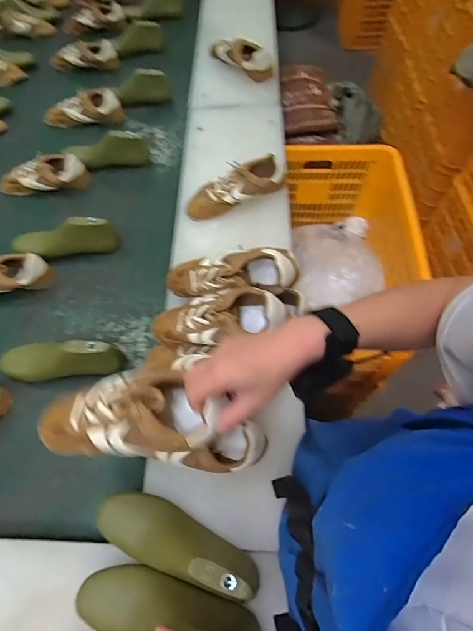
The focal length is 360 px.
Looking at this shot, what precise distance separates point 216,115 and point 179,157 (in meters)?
0.165

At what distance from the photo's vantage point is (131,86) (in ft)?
3.364

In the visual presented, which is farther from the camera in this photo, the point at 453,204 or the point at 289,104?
the point at 453,204

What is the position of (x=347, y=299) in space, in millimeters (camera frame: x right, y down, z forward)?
(310, -45, 1041)

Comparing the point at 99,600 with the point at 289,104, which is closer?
the point at 99,600

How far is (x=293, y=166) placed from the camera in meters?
1.095

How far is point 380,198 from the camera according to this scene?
1204 millimetres

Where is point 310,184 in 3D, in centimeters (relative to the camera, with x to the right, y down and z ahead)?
(22.9, -41.6, 116.0)

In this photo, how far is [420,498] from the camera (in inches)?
7.63

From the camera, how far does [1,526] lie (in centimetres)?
53.5

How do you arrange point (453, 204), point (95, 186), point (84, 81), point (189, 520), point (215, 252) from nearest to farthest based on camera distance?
point (189, 520) < point (215, 252) < point (95, 186) < point (84, 81) < point (453, 204)

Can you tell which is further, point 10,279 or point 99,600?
point 10,279

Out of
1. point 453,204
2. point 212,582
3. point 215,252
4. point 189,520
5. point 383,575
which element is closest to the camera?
point 383,575

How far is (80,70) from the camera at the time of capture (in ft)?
3.864

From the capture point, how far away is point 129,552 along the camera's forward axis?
47.0 cm

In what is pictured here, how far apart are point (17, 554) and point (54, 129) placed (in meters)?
1.052

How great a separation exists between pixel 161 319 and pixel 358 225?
36.33 inches

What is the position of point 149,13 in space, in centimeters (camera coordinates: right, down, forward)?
(-33.3, -114.5, 136.4)

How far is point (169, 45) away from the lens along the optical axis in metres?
1.308

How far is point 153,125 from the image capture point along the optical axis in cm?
107.7

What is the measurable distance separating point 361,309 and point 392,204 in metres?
1.004

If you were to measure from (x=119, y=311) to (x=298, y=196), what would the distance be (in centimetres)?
74.3

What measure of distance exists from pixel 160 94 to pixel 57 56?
420 mm
